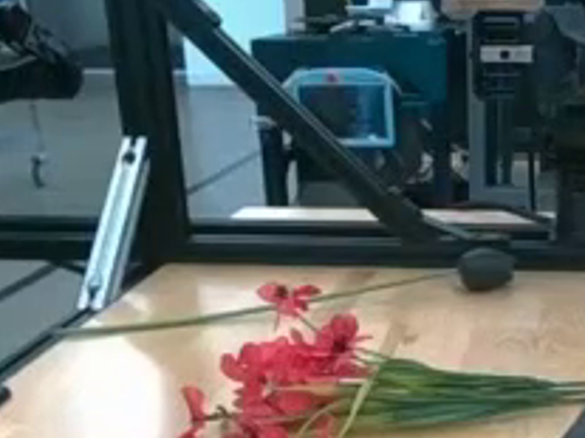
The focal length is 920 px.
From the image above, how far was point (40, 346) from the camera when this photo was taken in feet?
2.17

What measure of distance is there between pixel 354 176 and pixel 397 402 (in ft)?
0.99

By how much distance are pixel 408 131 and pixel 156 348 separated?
2340 mm

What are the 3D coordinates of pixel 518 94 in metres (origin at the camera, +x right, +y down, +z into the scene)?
(0.143, -0.080, 0.568)

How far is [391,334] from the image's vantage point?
62.8cm

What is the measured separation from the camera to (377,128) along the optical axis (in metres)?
2.81

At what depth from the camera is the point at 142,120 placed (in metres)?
0.79

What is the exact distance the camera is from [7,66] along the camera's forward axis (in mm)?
953

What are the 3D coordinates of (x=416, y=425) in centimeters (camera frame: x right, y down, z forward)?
(6.7, 11.3, 49.3)

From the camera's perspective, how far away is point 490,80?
1.869 ft

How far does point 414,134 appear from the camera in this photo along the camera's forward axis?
2.93 metres

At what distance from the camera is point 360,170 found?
2.508 ft

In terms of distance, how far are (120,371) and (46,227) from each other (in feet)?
1.03

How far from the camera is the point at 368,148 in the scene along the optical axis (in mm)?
2832

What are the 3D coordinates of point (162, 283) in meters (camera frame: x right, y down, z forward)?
(-0.097, 0.053, 0.776)
